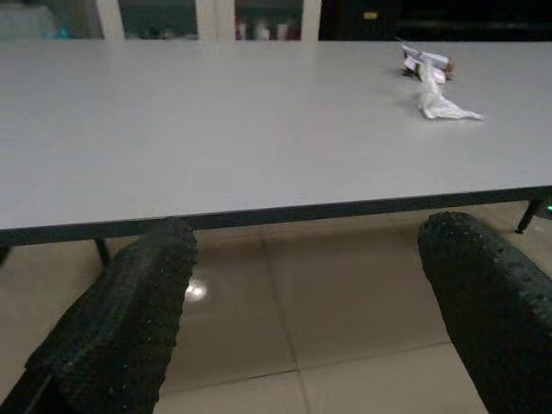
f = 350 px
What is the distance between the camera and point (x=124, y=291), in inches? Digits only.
2.6
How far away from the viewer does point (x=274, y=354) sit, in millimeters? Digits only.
901
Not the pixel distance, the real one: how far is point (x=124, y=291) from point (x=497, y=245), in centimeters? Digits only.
8.0
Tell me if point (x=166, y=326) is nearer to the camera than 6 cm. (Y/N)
N
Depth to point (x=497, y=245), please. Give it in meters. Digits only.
0.079
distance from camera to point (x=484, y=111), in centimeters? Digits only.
45.8
